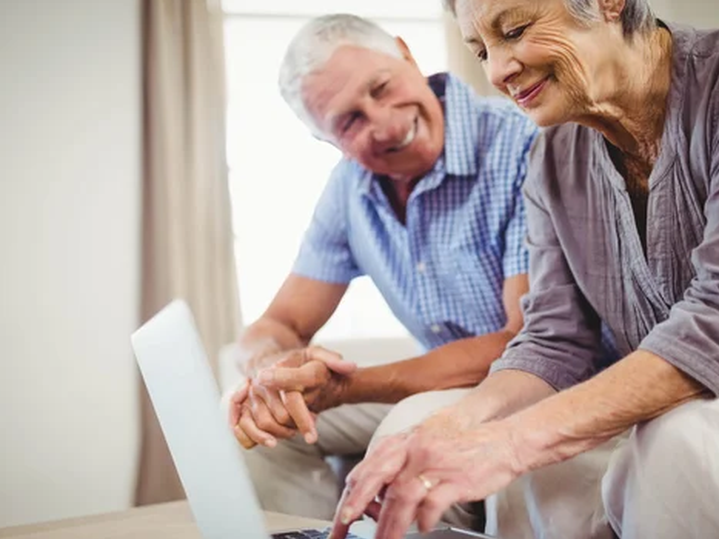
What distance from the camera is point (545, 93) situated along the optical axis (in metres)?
1.04

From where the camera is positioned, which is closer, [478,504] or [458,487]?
[458,487]

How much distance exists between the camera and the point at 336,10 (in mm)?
3569

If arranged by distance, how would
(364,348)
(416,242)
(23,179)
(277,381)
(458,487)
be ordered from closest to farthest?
(458,487) < (277,381) < (416,242) < (364,348) < (23,179)

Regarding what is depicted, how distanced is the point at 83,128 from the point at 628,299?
253 centimetres

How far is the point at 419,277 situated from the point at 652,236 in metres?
0.71

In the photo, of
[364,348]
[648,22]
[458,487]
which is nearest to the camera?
[458,487]

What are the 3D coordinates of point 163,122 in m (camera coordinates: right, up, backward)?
(-0.75, 0.56, -3.21)

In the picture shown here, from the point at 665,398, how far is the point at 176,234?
257cm

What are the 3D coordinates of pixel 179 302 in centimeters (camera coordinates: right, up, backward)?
(-14, -3, -67)

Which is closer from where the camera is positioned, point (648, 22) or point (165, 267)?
point (648, 22)

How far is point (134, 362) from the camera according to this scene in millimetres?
3138

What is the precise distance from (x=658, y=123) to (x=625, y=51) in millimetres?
102

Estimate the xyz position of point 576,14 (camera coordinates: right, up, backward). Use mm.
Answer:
(262, 308, -1000)

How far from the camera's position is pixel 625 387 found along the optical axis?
0.83 metres

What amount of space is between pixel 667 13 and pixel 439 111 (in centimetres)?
108

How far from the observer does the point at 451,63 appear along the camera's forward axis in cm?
359

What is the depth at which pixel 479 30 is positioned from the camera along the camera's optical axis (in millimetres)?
1061

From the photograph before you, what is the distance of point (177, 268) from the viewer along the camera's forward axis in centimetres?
317

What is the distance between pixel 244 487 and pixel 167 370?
0.17 m

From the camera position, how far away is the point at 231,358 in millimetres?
2046

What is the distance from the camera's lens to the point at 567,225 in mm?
1148

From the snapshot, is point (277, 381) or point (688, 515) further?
point (277, 381)
